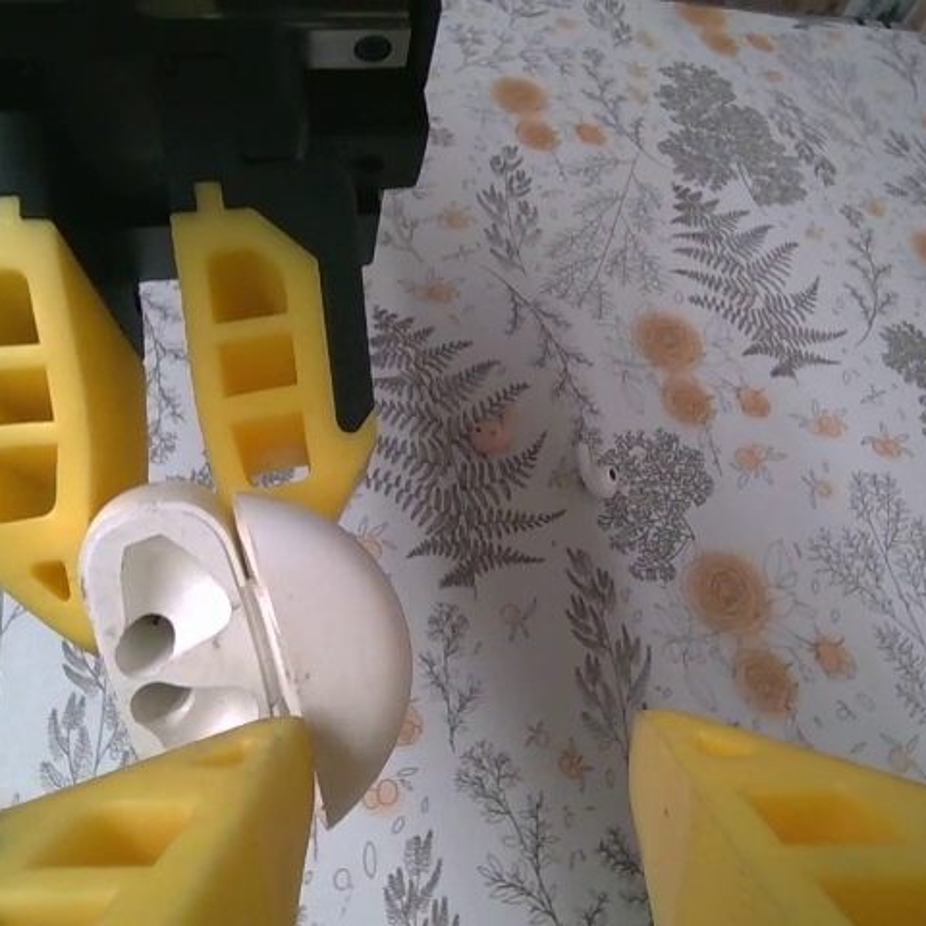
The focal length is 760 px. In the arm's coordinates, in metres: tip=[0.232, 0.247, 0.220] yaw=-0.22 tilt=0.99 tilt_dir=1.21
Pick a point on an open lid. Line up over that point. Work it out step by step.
Open lid: at (334, 656)
Where the gripper would land: (351, 857)
Gap right in the image: about -0.019 m
Gap up in the image: about 0.011 m
Image right, in the arm's axes = (cos(yaw), sin(yaw)) = (cos(-0.22), sin(-0.22)) = (0.976, -0.218)
Image up, in the arm's axes = (-sin(yaw), cos(yaw)) = (0.218, 0.976)
Move = gap right * image right + gap up * image up = -0.019 * (0.976, -0.218) + 0.011 * (0.218, 0.976) = (-0.016, 0.015) m
New position = tip + move = (0.232, 0.247) + (-0.016, 0.015) = (0.216, 0.262) m
Length of the move = sqrt((-0.016)^2 + 0.015^2) = 0.022 m
Lined up already (within 0.02 m)? 0.022 >= 0.02, so no
